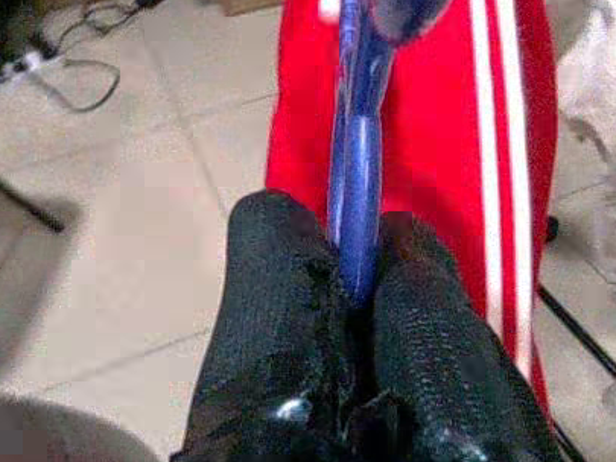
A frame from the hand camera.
### Please report the distance between the lens and the point at x=350, y=213. [cm]
I'd say 7.9 centimetres.

### Distance between the point at x=104, y=388 and the point at x=396, y=351 please
[cm]
Roughly 97.3 centimetres in a straight line.

### Looking at this photo, would you say the point at x=411, y=379 is nearer to the camera than the point at x=592, y=122? Reply YES or NO.
YES

### How much farther away does the point at x=104, y=388 sit than the point at x=385, y=307 (cm)?
Something like 88.5 centimetres.

### distance camera the point at x=396, y=351
[cm]
Maybe 6.5 centimetres.

